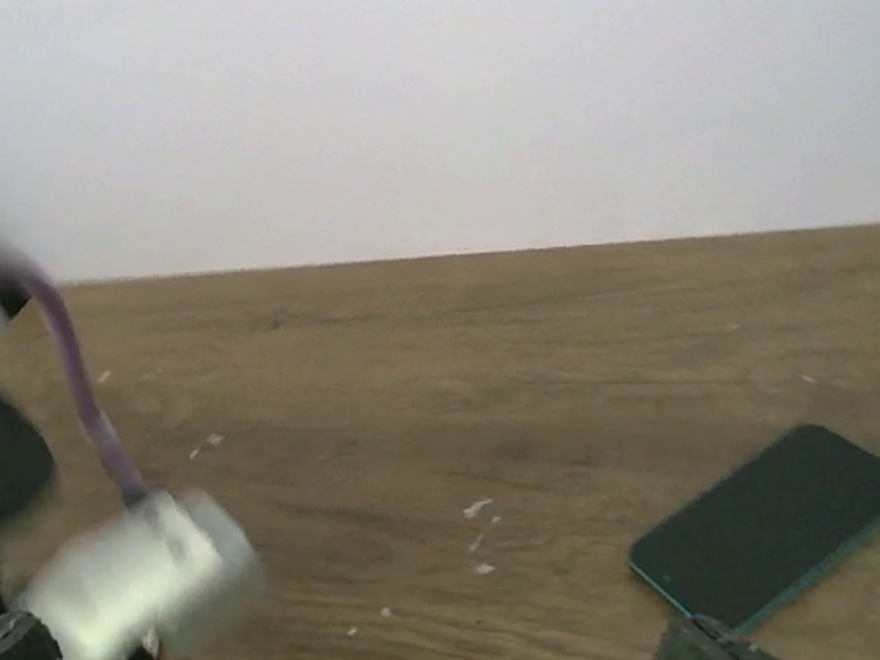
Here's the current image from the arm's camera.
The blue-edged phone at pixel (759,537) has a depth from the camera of 40.4 centimeters.
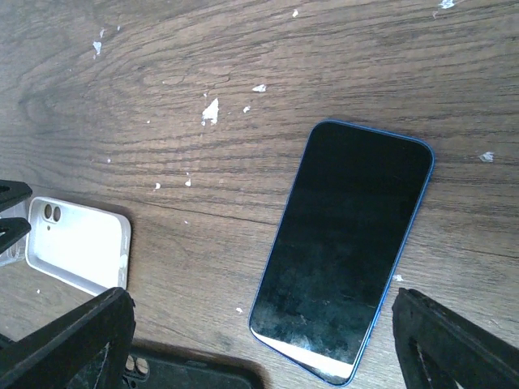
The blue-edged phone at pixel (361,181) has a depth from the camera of 17.8 centimeters.
